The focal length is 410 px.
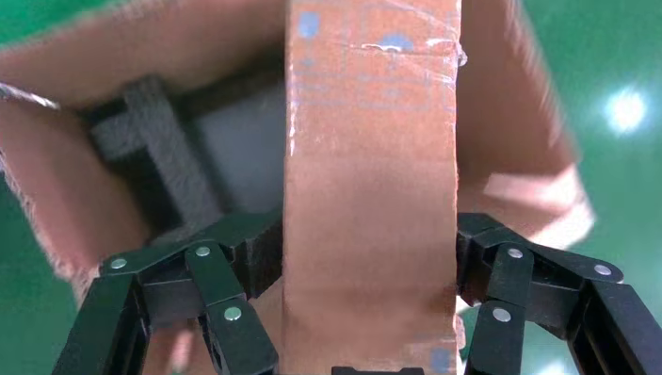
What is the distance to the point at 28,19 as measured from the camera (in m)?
0.455

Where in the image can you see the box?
(369, 139)

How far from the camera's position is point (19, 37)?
0.455m

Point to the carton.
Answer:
(54, 153)

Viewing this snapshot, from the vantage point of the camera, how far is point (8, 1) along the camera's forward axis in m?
0.452

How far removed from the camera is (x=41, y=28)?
45.8cm
